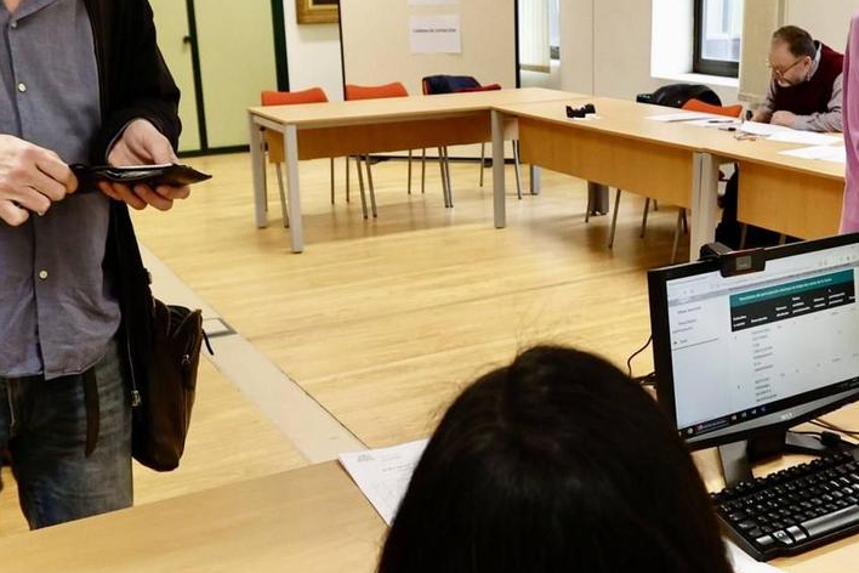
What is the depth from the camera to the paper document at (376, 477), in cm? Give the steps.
Edge pixels: (338, 461), (418, 461)
True span across the line of sight ≈ 12.9 cm
Apparent span = 418 - 338 = 80 px
Focal length ≈ 1060 px
Distance = focal length · true span / apparent span = 1060 · 12.9 / 80 = 170.9 cm
